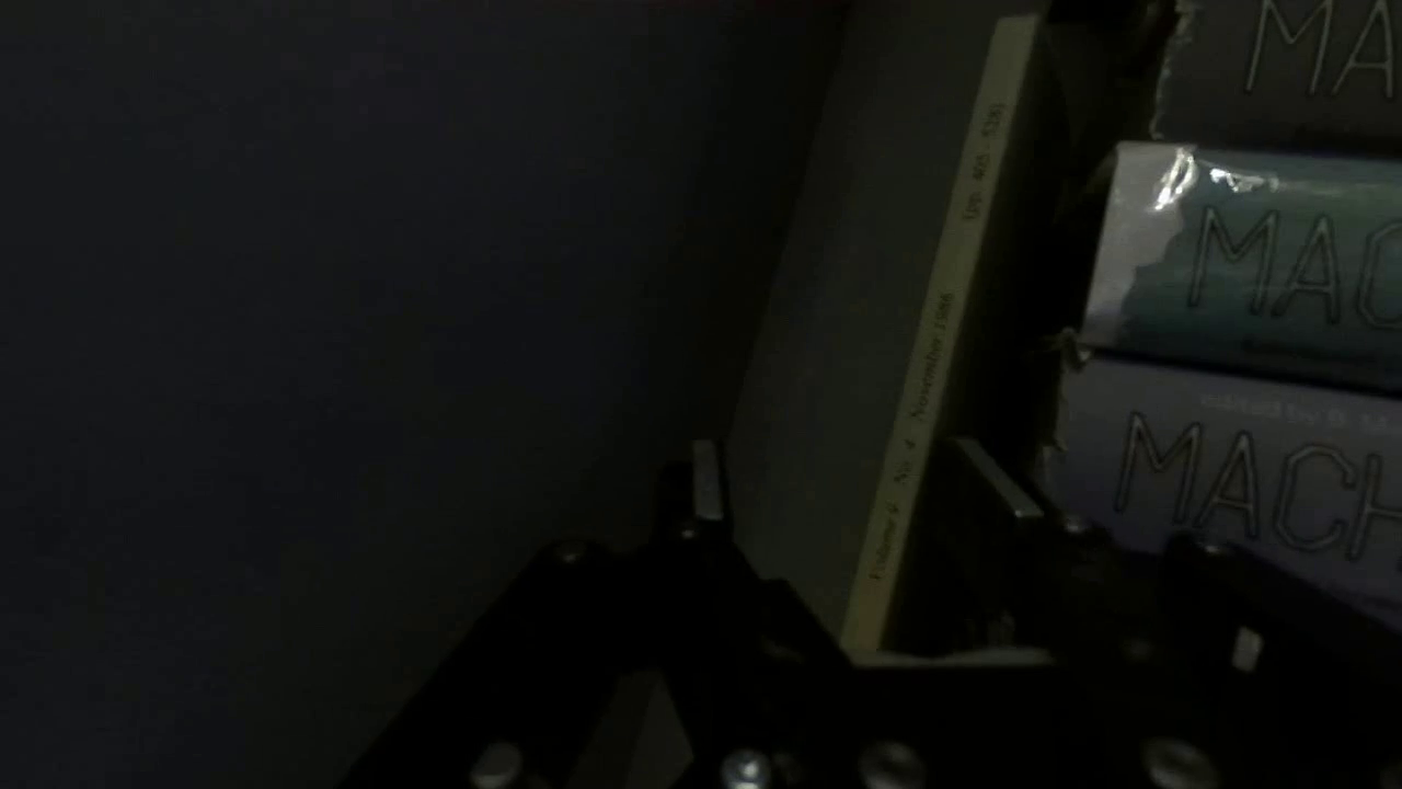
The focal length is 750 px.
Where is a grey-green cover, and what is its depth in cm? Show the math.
Pixel: (1249, 259)
Opposite edges: (1240, 368), (1265, 154)
Apparent size = sqrt((1265 - 1240)^2 + (368 - 154)^2) = 215 px
True size: about 4.0 cm
Distance from the camera = focal length * true size / apparent size = 750 * 4.0 / 215 = 14.0 cm
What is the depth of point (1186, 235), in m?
0.14
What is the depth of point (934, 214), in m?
0.31
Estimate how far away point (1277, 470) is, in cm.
13.6
